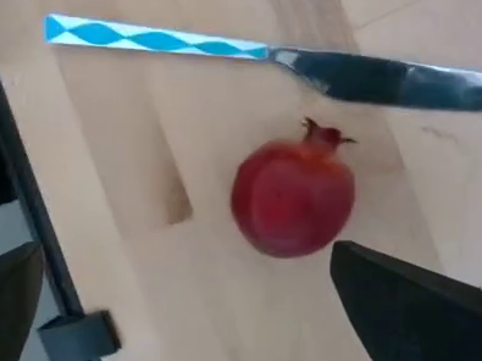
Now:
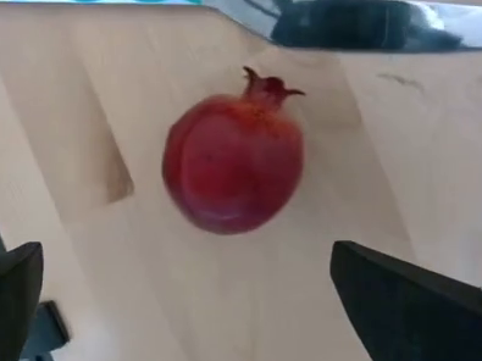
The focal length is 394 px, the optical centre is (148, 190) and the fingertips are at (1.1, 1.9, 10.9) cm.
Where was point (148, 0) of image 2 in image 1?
[217, 53]
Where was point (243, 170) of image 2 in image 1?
[304, 204]
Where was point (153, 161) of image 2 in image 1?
[212, 191]
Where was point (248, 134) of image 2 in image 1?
[309, 175]
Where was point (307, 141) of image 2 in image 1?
[358, 182]
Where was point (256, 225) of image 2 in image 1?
[312, 250]
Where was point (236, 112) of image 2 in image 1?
[299, 156]
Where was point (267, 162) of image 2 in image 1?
[325, 199]
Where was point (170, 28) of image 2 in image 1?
[235, 78]
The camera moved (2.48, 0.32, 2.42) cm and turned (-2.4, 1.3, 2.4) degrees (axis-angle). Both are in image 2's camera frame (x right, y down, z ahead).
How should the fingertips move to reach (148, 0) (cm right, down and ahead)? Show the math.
Match in image 1: (217, 53)
Lens distortion: small
Corrected for the turn = (217, 53) rotated by (2.4, -1.3, -2.4) degrees = (203, 32)
Shift in x = 203 - 148 = 55 px
Pixels from centre = 203 - 148 = 55 px
Depth = (focal length * move right - pixels from centre * move ahead) / shift = (394 * 2.48 - 55 * 2.42) / 55 = (977.12 - 133.1) / 55 = 844.02 / 55 = 15.3 cm
Right of the camera = (x - centre x) * depth / focal length = (148 - 148) * 15.3 / 394 = 0.0 cm
Down from the camera = (y - centre y) * depth / focal length = (0 - 190) * 15.3 / 394 = -7.4 cm
Offset = (right, down, depth) - fingertips = (0.0, -7.4, 15.3) - (1.1, 1.9, 10.9) = (-1.1, -9.3, 4.4) cm
If I closed now, would that point be between the fingertips? no
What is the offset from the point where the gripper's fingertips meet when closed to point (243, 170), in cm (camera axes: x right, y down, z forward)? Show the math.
Match in image 1: (304, 204)
Lens distortion: small
Corrected for the turn = (304, 204) rotated by (2.4, -1.3, -2.4) degrees = (294, 181)
Shift in x = 294 - 243 = 51 px
Pixels from centre = 294 - 148 = 146 px
Depth = (focal length * move right - pixels from centre * move ahead) / shift = (394 * 2.48 - 146 * 2.42) / 51 = (977.12 - 353.32) / 51 = 623.8 / 51 = 12.2 cm
Right of the camera = (x - centre x) * depth / focal length = (243 - 148) * 12.2 / 394 = 2.9 cm
Down from the camera = (y - centre y) * depth / focal length = (170 - 190) * 12.2 / 394 = -0.6 cm
Offset = (right, down, depth) - fingertips = (2.9, -0.6, 12.2) - (1.1, 1.9, 10.9) = (1.8, -2.5, 1.3) cm
If I closed now, would that point be between the fingertips? no
